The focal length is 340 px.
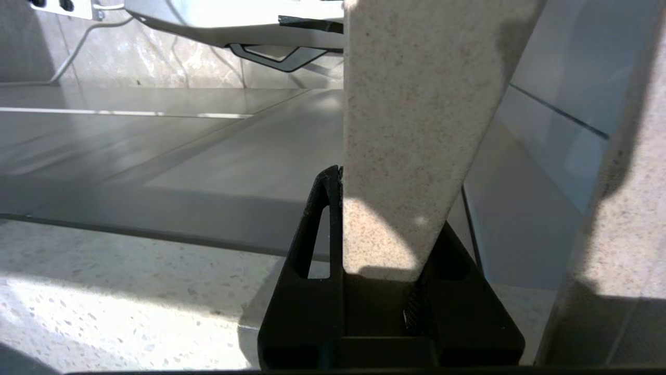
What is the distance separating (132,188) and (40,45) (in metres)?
1.05

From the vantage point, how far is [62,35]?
3.123 ft

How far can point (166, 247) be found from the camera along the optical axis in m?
0.16

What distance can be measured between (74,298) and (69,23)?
115.9 cm

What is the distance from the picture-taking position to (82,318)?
0.14 metres

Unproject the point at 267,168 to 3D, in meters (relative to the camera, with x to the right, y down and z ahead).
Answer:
(-0.064, -0.020, 0.325)

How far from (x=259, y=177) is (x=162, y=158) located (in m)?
0.13

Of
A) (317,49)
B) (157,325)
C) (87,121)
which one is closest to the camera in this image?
(157,325)

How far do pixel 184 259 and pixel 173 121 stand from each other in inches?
17.48

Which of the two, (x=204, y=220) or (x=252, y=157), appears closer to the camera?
(x=204, y=220)

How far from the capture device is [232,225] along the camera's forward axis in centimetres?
22.1

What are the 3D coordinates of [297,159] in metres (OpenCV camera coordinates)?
(-0.038, -0.031, 0.351)

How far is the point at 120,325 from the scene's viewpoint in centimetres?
13.1

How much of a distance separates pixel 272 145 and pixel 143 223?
19.6cm

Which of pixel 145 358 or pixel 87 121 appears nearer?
pixel 145 358

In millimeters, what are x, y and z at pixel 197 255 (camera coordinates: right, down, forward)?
(-61, 30, 150)

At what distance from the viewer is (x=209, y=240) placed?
20.3cm

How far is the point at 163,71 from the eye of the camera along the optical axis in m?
0.95

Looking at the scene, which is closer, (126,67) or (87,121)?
(87,121)

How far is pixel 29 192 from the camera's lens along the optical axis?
27.1cm

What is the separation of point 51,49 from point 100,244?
3.802 ft

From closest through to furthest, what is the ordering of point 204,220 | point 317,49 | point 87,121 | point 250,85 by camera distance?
point 204,220, point 87,121, point 317,49, point 250,85

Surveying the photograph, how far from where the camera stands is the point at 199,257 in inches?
5.85
